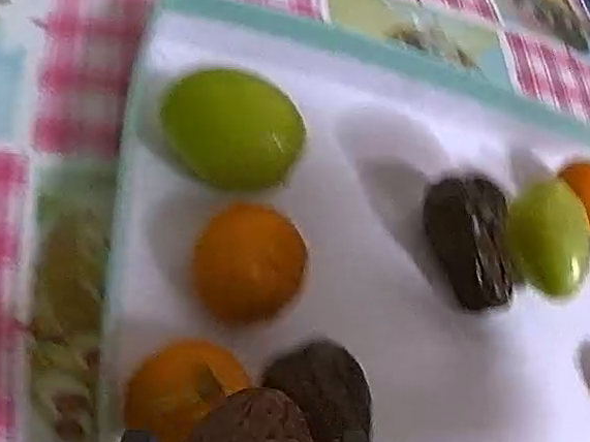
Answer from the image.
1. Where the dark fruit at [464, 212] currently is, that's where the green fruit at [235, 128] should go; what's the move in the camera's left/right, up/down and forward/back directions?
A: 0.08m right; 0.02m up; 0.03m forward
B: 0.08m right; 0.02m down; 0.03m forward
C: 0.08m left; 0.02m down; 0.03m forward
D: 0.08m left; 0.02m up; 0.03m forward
B: 0.08m right; 0.02m down; 0.03m forward
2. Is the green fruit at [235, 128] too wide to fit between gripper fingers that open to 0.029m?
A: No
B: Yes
B: Yes
